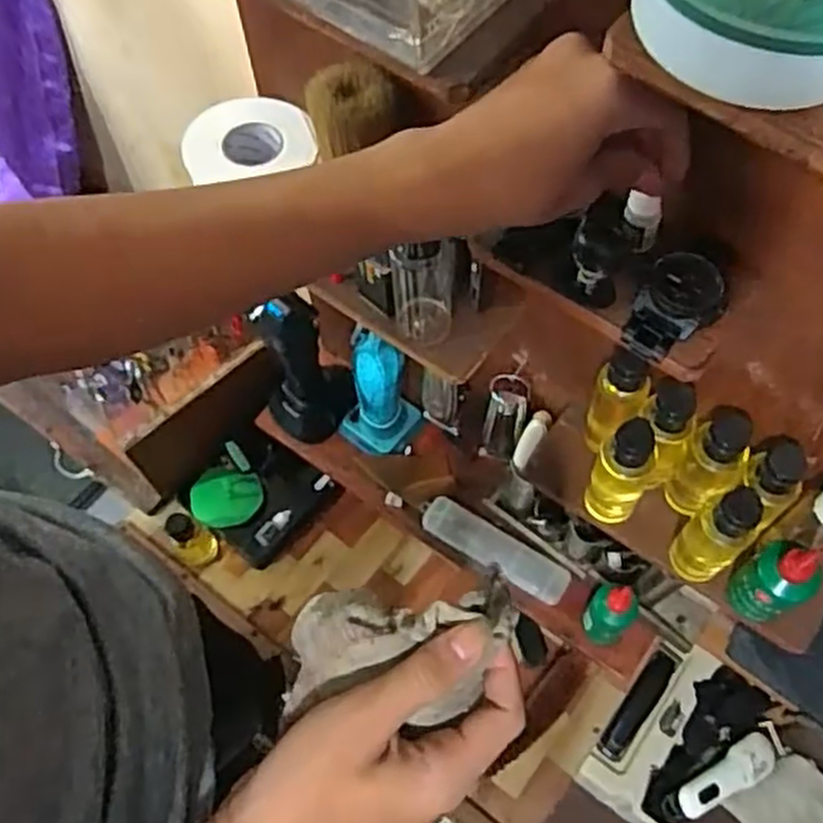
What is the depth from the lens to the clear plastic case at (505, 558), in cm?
79.0
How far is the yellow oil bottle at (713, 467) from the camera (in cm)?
55.3
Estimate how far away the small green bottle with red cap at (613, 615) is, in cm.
73.4
